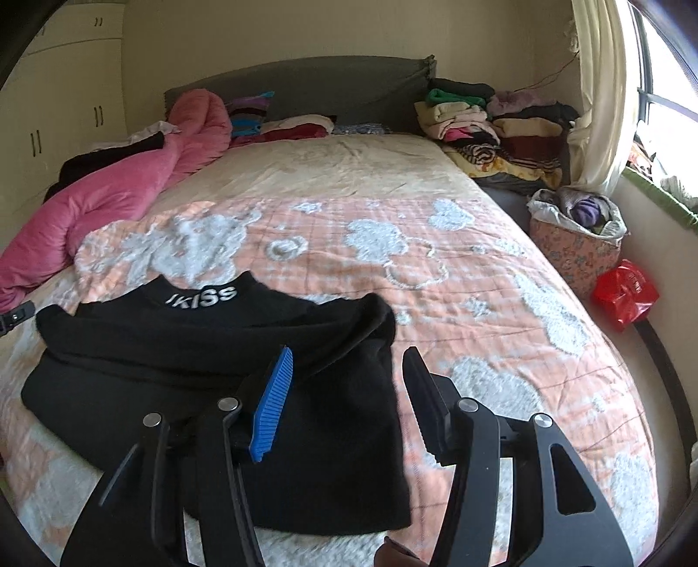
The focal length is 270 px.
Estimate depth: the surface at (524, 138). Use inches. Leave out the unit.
42.8
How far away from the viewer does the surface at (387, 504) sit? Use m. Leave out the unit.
0.121
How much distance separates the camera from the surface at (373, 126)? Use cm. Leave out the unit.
154.5
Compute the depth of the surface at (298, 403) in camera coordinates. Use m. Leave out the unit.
0.178
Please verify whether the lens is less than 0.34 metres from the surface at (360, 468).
Yes
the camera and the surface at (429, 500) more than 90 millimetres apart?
Yes
